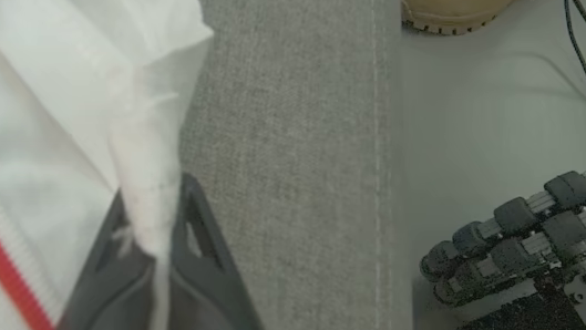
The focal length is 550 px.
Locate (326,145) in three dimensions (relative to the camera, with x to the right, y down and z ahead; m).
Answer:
(0.008, -0.005, 0.158)

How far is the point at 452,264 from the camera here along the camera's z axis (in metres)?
0.43

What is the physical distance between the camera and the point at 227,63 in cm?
15.2

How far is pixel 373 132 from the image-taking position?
170mm

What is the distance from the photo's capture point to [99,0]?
0.12m

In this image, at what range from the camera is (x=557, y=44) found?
2.470 feet

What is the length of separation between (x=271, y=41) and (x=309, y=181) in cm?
4.5

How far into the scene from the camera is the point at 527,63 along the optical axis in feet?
2.37

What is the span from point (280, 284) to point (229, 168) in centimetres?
3.0

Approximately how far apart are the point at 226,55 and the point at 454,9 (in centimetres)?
56.9

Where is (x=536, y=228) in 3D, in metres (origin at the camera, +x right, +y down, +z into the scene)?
(0.146, 0.039, 0.385)

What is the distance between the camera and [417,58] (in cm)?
67.1

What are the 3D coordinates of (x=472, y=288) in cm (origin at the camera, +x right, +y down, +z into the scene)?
(12.2, 8.7, 42.6)

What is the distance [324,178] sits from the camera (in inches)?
5.99

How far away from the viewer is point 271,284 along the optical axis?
130 millimetres

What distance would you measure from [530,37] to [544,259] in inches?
17.30

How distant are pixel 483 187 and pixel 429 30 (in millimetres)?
198

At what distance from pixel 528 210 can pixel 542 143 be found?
0.32m
